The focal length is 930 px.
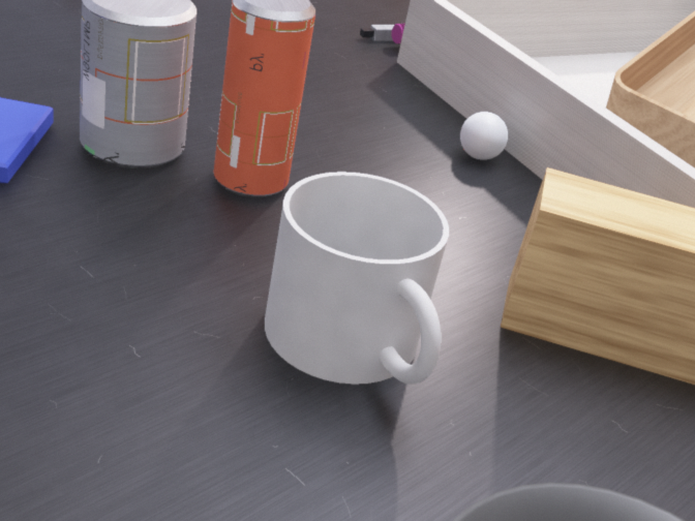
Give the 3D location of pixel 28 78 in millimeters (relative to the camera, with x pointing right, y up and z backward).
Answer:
(-251, 144, -736)

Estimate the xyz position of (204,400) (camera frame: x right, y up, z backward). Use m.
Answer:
(-0.073, -0.071, -0.475)

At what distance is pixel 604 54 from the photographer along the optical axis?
1017mm

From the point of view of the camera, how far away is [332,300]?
47.6cm

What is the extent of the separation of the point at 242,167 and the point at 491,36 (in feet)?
0.902

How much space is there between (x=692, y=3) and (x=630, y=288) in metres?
0.631

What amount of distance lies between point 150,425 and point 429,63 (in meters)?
0.507

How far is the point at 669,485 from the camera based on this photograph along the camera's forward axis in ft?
1.586

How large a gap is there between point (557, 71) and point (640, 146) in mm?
312

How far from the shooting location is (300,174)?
0.685 m

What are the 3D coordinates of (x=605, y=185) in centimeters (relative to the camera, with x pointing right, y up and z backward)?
(15.6, 4.5, -56.5)

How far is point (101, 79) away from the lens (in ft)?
2.009

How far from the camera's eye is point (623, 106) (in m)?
0.753

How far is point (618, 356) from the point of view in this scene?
0.562 metres

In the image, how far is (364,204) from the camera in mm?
542

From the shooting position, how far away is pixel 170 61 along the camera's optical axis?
2.009 ft

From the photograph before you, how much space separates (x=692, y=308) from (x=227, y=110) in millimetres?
315
